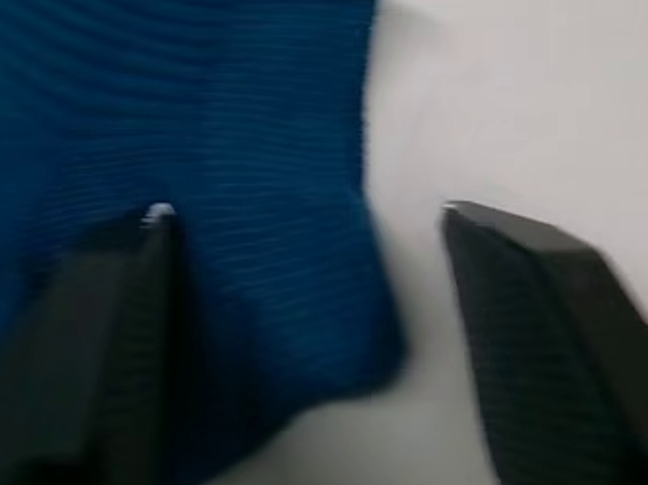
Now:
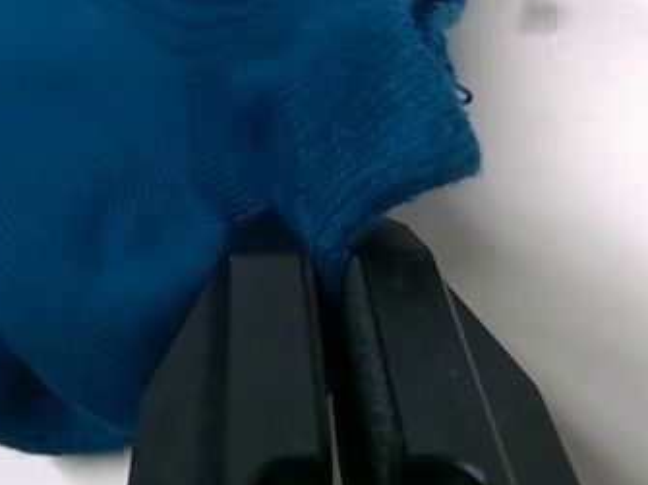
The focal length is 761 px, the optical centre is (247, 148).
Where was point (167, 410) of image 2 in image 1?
on the gripper
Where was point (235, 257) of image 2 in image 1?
on the gripper
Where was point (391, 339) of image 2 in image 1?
on the gripper
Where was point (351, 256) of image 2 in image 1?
on the gripper
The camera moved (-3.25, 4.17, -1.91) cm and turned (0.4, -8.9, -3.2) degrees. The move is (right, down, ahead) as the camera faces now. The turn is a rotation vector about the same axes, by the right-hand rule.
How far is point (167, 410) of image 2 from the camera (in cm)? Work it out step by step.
In image 1: it moves with the camera, so can't triangulate
Depth by eye ≈ 6.2 cm
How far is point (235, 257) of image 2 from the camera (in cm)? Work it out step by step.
In image 1: it moves with the camera, so can't triangulate
Depth by eye ≈ 7.3 cm
